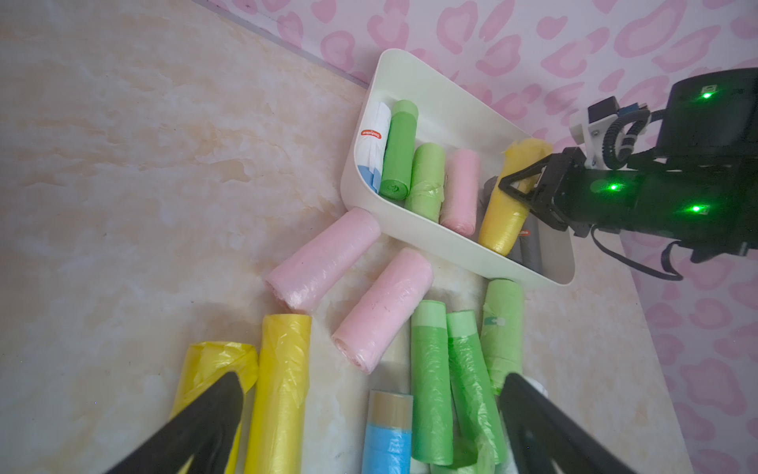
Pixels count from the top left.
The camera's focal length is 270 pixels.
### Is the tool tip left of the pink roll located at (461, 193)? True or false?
true

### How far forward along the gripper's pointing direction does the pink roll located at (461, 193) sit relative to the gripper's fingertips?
~0.31 m

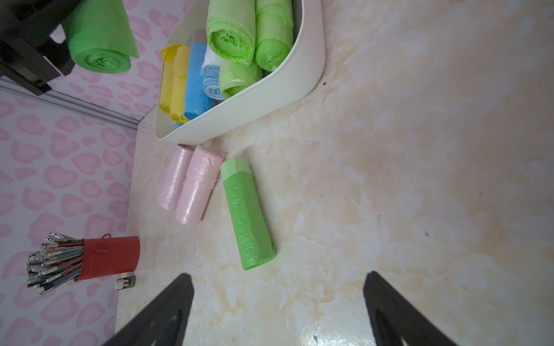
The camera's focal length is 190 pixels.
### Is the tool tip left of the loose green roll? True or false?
false

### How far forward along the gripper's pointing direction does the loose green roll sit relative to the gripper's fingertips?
~0.15 m

